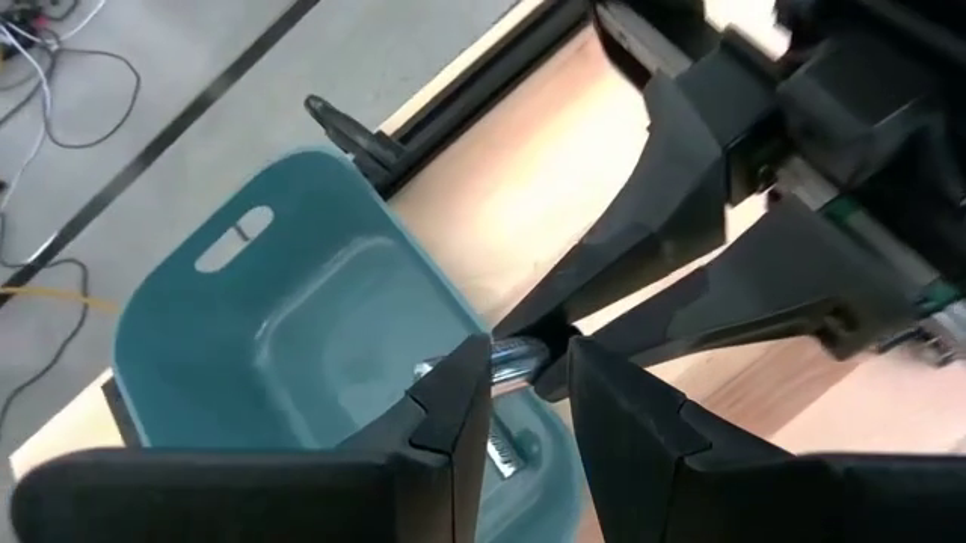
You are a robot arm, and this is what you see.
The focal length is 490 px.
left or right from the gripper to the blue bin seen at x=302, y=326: left
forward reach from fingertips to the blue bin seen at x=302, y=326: 16.4 cm
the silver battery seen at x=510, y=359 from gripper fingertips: 1.4 cm
